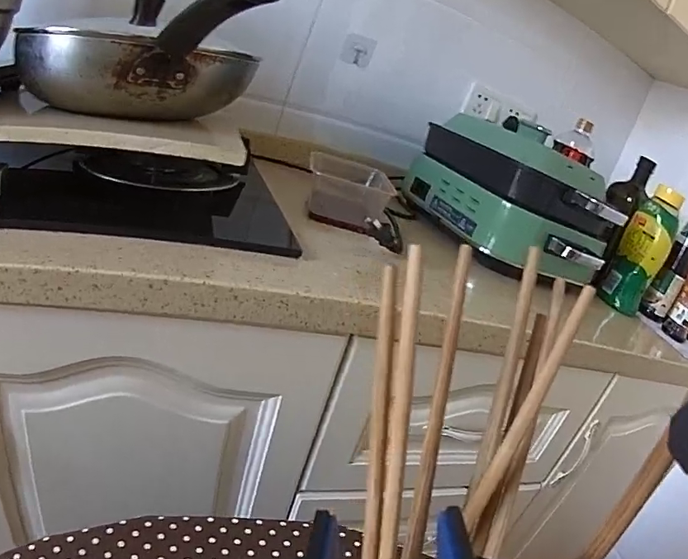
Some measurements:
Along the camera's viewing axis, point 515,20 is ninety centimetres out.
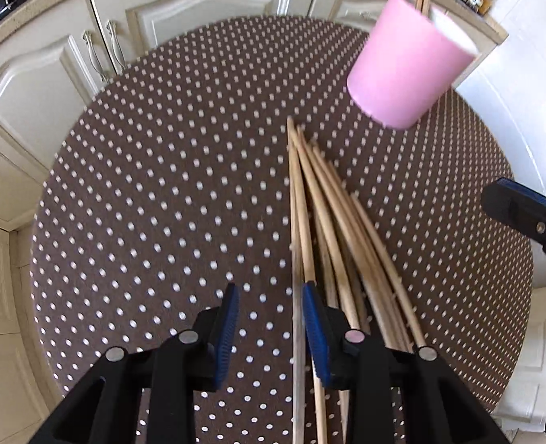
Along the camera's viewing axis, the pink cup at 407,66 is thirteen centimetres out.
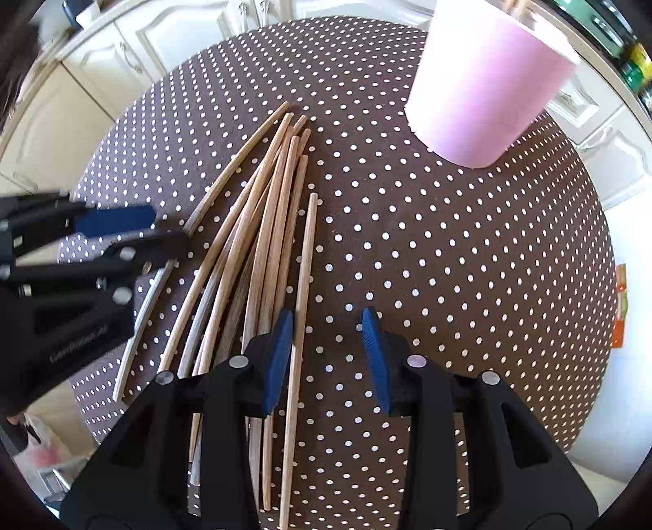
Along the camera's viewing axis, the chopsticks at 268,228 is twelve centimetres out.
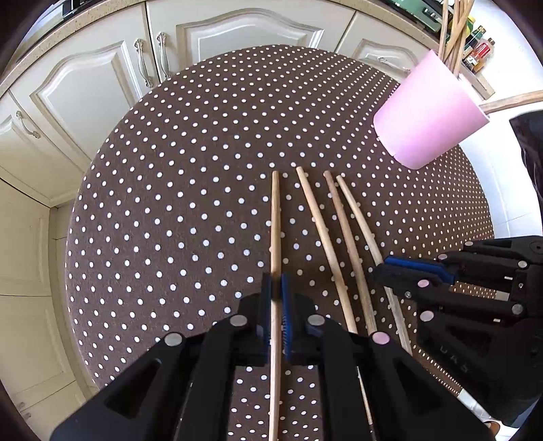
Along the camera's viewing axis, the pink cup at 431,112 is eleven centimetres out.
